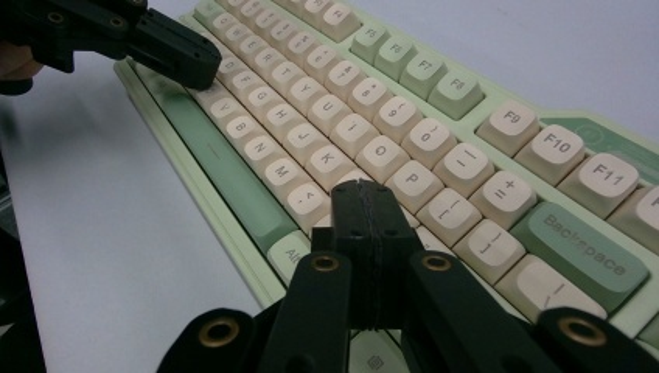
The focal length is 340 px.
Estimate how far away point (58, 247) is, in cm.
18.6
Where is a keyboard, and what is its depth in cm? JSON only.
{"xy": [338, 104], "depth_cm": 16.4}
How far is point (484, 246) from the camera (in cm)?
11.8
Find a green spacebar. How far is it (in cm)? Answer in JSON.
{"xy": [261, 215], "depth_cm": 14.3}
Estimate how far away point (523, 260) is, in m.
0.11
